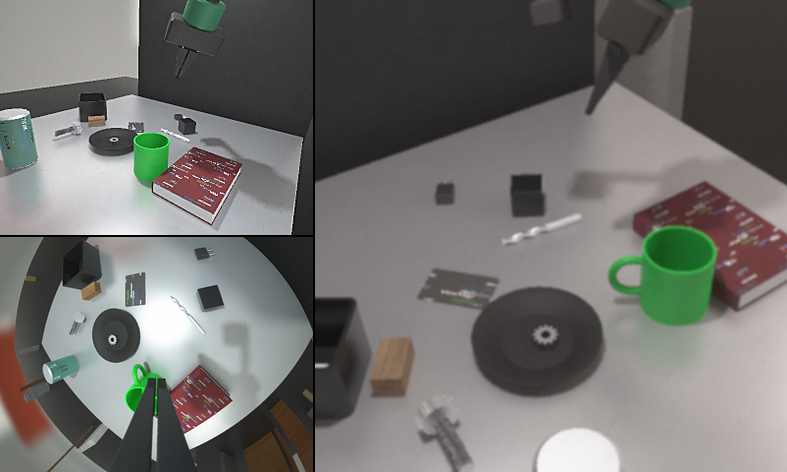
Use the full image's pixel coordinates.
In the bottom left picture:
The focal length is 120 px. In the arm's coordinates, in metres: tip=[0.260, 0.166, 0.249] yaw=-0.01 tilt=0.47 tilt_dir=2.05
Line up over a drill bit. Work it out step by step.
Drill bit: at (188, 316)
Where the gripper would land: (177, 343)
Gap right in the picture ~ 0.021 m
Gap up in the picture ~ 0.062 m
Picture right, in the arm's axes = (cos(yaw), sin(yaw)) = (cos(-0.01), sin(-0.01)) = (1.000, -0.010)
Picture up, in the arm's axes = (-sin(yaw), cos(yaw)) = (0.010, 1.000)
Move = gap right * picture right + gap up * picture up = 0.021 * (1.000, -0.010) + 0.062 * (0.010, 1.000) = (0.022, 0.062) m
Target = tip + move = (0.260, 0.166) + (0.022, 0.062) = (0.282, 0.228) m
Distance to move = sqrt(0.022**2 + 0.062**2) = 0.066 m
Lined up to begin with (within 0.02 m)? 0.066 >= 0.02, so no
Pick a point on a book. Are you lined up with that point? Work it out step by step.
Book: at (198, 398)
Where the gripper would land: (177, 343)
Gap right in the picture ~ 0.062 m
Gap up in the picture ~ -0.121 m
Picture right, in the arm's axes = (cos(yaw), sin(yaw)) = (cos(-0.01), sin(-0.01)) = (1.000, -0.010)
Picture up, in the arm's axes = (-sin(yaw), cos(yaw)) = (0.010, 1.000)
Move = gap right * picture right + gap up * picture up = 0.062 * (1.000, -0.010) + (-0.121) * (0.010, 1.000) = (0.061, -0.122) m
Target = tip + move = (0.260, 0.166) + (0.061, -0.122) = (0.321, 0.044) m
Distance to move = sqrt(0.061**2 + (-0.122)**2) = 0.136 m
Lined up (within 0.02 m)? 0.136 >= 0.02, so no
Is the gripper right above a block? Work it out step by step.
Block: at (209, 298)
Where the gripper would land: (177, 343)
Gap right in the picture ~ 0.060 m
Gap up in the picture ~ 0.099 m
Picture right, in the arm's axes = (cos(yaw), sin(yaw)) = (cos(-0.01), sin(-0.01)) = (1.000, -0.010)
Picture up, in the arm's axes = (-sin(yaw), cos(yaw)) = (0.010, 1.000)
Move = gap right * picture right + gap up * picture up = 0.060 * (1.000, -0.010) + 0.099 * (0.010, 1.000) = (0.061, 0.098) m
Target = tip + move = (0.260, 0.166) + (0.061, 0.098) = (0.321, 0.264) m
Distance to move = sqrt(0.061**2 + 0.098**2) = 0.115 m
Lined up (within 0.02 m)? 0.115 >= 0.02, so no
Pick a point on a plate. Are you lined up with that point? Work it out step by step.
Plate: at (118, 327)
Where the gripper would land: (177, 343)
Gap right in the picture ~ -0.149 m
Gap up in the picture ~ 0.033 m
Picture right, in the arm's axes = (cos(yaw), sin(yaw)) = (cos(-0.01), sin(-0.01)) = (1.000, -0.010)
Picture up, in the arm's axes = (-sin(yaw), cos(yaw)) = (0.010, 1.000)
Move = gap right * picture right + gap up * picture up = -0.149 * (1.000, -0.010) + 0.033 * (0.010, 1.000) = (-0.149, 0.034) m
Target = tip + move = (0.260, 0.166) + (-0.149, 0.034) = (0.111, 0.200) m
Distance to move = sqrt((-0.149)**2 + 0.034**2) = 0.153 m
Lined up (within 0.02 m)? 0.153 >= 0.02, so no
